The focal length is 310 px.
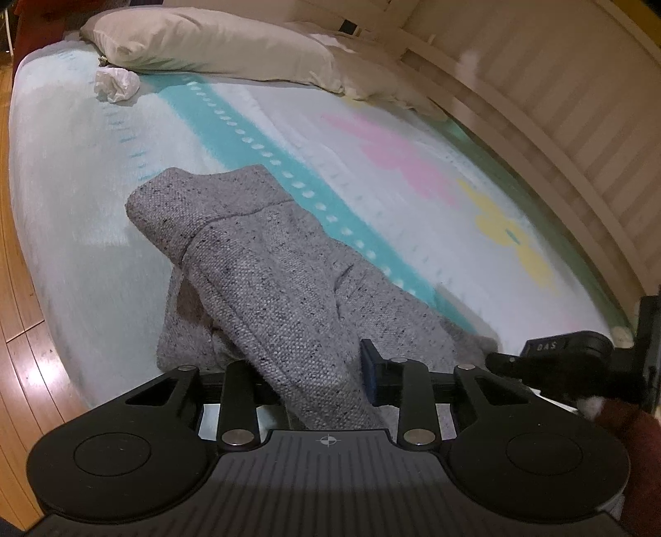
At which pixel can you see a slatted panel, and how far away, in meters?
[558, 103], 0.824 meters

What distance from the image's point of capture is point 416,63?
1.08 m

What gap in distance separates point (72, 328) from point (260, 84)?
55.3cm

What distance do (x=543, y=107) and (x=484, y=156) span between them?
375 mm

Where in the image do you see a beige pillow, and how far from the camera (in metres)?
[207, 46], 0.369 metres

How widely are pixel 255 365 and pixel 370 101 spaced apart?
2.833ft

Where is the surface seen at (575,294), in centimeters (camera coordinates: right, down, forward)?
(71.7, 4.6, 67.8)

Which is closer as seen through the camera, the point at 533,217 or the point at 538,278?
the point at 538,278

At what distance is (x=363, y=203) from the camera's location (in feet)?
1.28

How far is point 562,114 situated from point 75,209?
4.789 feet

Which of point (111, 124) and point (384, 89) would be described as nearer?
point (111, 124)

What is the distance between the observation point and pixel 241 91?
0.45 m

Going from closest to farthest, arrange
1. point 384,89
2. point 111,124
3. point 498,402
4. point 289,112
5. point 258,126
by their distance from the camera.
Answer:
point 498,402 → point 111,124 → point 258,126 → point 289,112 → point 384,89

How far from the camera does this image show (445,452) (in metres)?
0.06

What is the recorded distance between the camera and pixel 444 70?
40.07 inches

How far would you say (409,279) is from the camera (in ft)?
1.09

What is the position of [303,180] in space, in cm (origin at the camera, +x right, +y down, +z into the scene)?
(-3.1, -11.7, 35.4)

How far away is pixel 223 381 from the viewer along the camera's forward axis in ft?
0.30

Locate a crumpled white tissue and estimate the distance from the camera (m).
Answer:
(116,85), 0.276 m

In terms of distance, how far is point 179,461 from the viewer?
50mm
